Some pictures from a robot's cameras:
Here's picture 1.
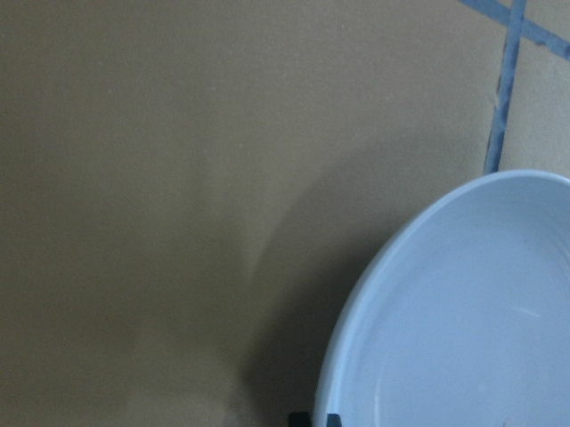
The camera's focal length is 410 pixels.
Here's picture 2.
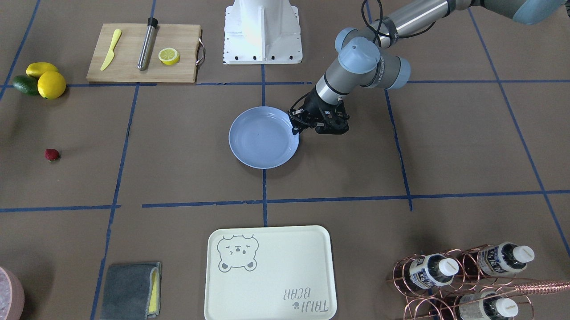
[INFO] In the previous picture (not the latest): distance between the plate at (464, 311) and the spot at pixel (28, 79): 20 cm.
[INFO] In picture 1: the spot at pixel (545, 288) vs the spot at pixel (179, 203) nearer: The spot at pixel (179, 203).
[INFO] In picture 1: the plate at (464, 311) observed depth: 20 cm.
